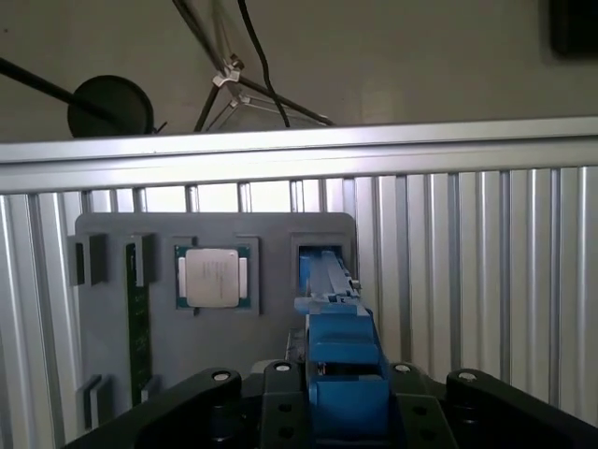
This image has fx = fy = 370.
Input: Please identify which of the point at [130, 107] and the point at [138, 267] is nearest the camera.
Output: Going with the point at [138, 267].
Input: Tell me how far into the scene the point at [62, 373] sits, measured from the camera.
Output: It's 28.0 cm away.
Input: Work out which of the point at [149, 217] and the point at [131, 88] is closer to the camera.
Output: The point at [149, 217].
Input: At what distance from the camera does the point at [447, 24] appear?
Output: Depth: 107.2 cm.
Input: I want to know how far the point at [391, 36] is from the camera.
Output: 106.8 cm, roughly.
Input: For the log: distance between the point at [138, 267] and the point at [130, 107]?
Output: About 91.4 cm apart.
Input: Distance between the point at [131, 88] and the point at [391, 36] please
Output: That's roughly 75.4 cm.
Input: The point at [447, 24] and the point at [62, 373]: distance?
Output: Approximately 122.8 cm.
